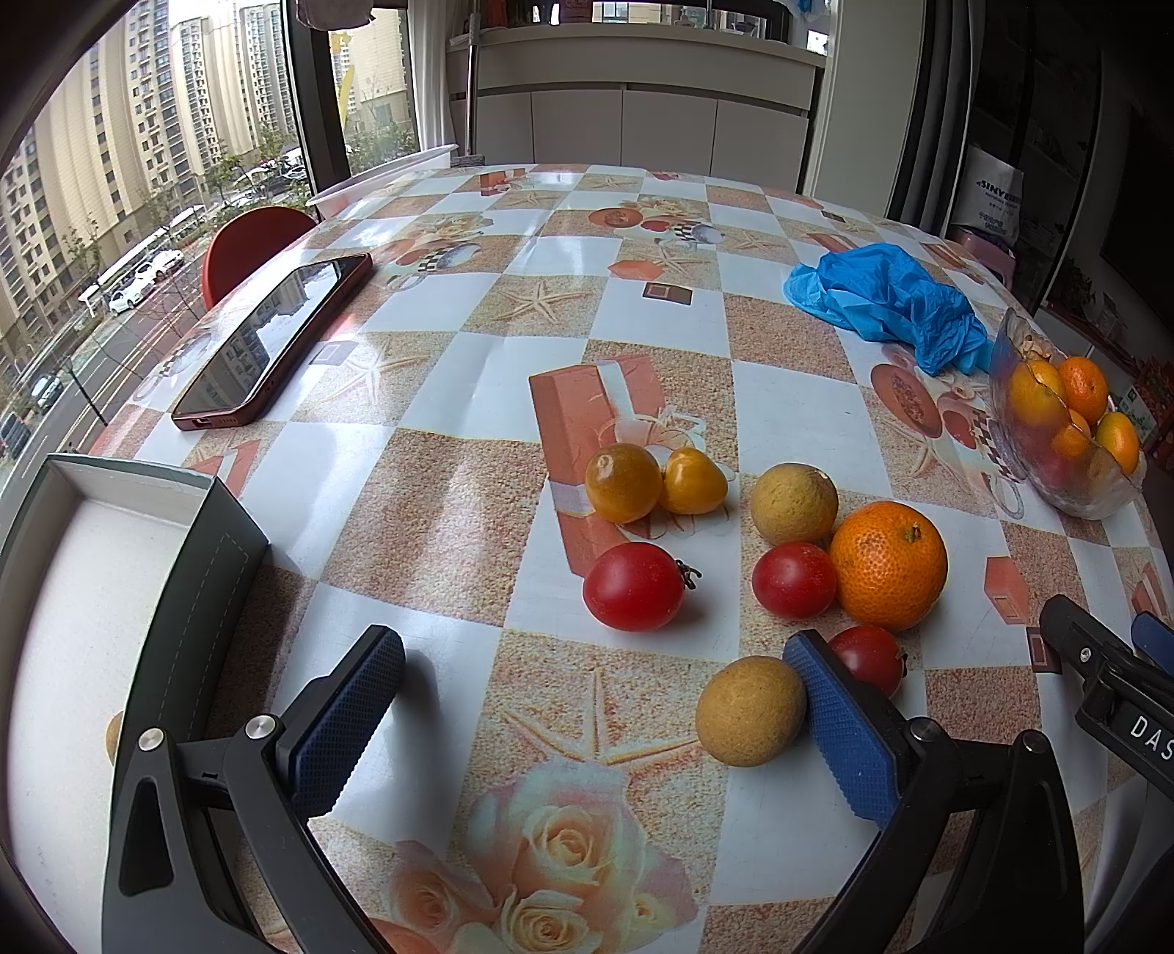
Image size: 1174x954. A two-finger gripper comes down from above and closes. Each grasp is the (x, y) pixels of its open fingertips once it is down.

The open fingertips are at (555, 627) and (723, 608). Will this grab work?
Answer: Yes

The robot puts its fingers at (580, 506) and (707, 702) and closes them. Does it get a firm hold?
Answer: No

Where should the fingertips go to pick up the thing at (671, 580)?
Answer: [[584, 663], [676, 536]]

